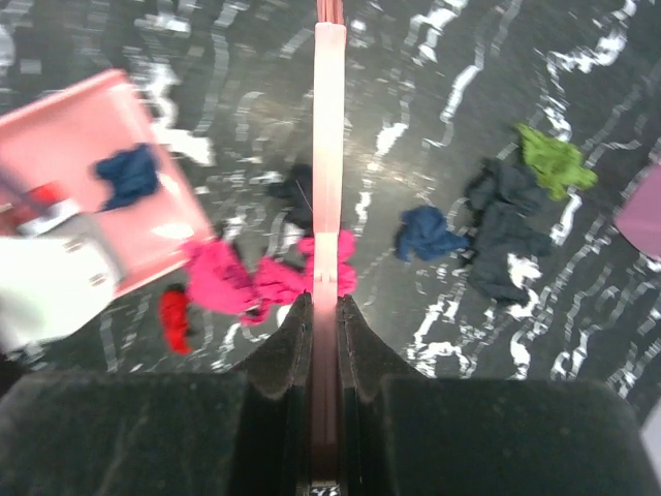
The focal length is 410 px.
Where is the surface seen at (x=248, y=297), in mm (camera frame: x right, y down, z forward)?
(-65, 35, 317)

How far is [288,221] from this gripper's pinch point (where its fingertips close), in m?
0.19

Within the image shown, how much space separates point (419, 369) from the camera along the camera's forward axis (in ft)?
1.24

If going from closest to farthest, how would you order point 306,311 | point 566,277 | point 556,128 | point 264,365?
point 264,365, point 306,311, point 556,128, point 566,277

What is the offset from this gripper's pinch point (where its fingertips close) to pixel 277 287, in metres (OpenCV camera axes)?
(-0.042, 0.009, 0.178)

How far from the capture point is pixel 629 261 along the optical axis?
14.76 inches

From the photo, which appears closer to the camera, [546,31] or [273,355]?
[273,355]

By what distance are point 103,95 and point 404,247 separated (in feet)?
0.85

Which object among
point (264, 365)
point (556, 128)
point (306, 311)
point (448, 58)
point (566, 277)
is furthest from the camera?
point (566, 277)

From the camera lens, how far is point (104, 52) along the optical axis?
28.8 centimetres

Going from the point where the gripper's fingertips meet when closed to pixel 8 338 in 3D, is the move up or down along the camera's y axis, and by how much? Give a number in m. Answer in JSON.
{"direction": "down", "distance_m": 0.021}

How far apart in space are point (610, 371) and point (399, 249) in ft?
0.85

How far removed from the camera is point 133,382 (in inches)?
1.34

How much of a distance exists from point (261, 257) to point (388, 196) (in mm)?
117

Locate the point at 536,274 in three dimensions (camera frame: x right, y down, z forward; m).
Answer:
(0.182, 0.020, 0.356)

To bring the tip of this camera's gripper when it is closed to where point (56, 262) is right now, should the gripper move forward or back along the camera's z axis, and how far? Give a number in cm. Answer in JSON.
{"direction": "forward", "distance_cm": 3.5}

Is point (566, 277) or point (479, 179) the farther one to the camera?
point (566, 277)

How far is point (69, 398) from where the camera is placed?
0.110ft

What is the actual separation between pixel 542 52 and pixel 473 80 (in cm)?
6.1

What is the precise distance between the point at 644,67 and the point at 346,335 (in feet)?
1.27

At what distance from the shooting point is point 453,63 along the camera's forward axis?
316mm

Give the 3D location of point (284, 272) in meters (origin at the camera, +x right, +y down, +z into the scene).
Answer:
(-0.037, 0.016, 0.324)

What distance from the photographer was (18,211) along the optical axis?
17.6cm

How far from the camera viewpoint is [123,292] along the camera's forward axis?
0.32m

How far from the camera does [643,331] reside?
15.55 inches

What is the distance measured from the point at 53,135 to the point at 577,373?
505mm

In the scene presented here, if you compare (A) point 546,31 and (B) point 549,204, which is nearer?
(A) point 546,31
